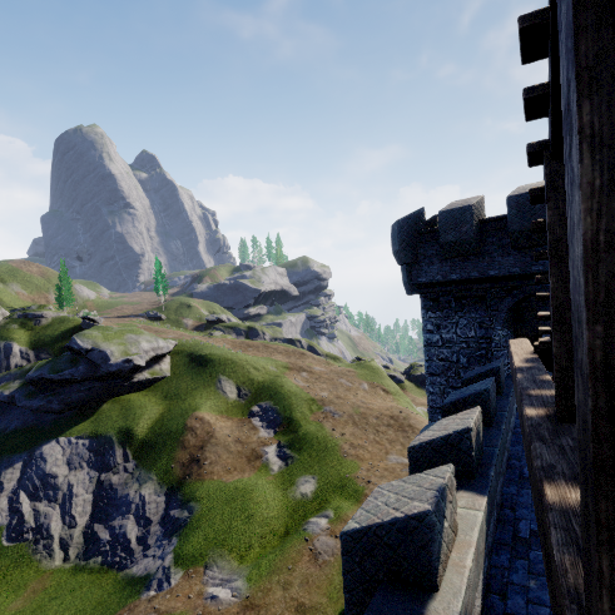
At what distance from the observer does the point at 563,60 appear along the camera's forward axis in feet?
2.55

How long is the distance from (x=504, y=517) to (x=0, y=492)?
42896 millimetres

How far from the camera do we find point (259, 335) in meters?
72.1

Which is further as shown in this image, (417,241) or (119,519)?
(119,519)

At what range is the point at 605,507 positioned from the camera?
1.89 ft

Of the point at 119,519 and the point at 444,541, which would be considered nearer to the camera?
the point at 444,541

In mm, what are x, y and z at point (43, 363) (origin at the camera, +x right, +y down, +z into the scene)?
(-28554, 6271, 45630)

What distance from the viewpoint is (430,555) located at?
4.45 m

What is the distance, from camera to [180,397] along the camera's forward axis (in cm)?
4488

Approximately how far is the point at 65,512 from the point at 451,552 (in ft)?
130

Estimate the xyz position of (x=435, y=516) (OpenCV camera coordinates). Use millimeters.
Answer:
(1497, 2441, 4497)

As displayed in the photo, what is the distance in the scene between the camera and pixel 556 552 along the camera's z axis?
1.21 m

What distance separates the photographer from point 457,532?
5.51 meters

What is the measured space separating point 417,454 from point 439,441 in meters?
0.51

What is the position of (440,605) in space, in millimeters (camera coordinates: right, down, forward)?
(1482, 3314, 4257)

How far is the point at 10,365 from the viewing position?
168 ft

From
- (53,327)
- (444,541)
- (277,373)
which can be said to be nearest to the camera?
(444,541)

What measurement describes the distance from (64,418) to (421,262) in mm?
41483

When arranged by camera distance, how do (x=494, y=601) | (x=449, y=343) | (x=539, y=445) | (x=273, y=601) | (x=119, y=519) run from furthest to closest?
(x=119, y=519), (x=273, y=601), (x=449, y=343), (x=494, y=601), (x=539, y=445)

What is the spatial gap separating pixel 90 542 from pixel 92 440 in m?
9.86

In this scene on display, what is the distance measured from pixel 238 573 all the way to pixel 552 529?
2715 cm

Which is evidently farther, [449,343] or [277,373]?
[277,373]

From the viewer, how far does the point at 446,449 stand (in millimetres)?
7229
